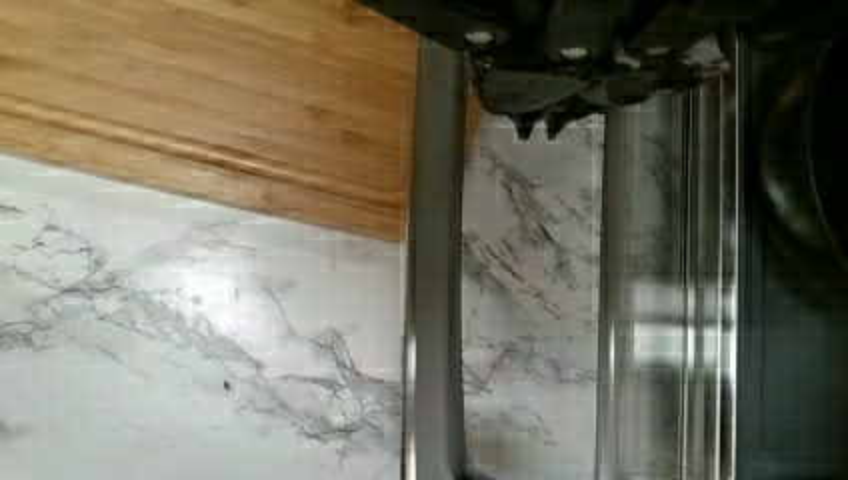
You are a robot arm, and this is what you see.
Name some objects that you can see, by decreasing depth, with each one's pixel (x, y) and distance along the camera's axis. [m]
black stove: [793, 339], 0.314 m
wooden cutting board: [303, 111], 0.294 m

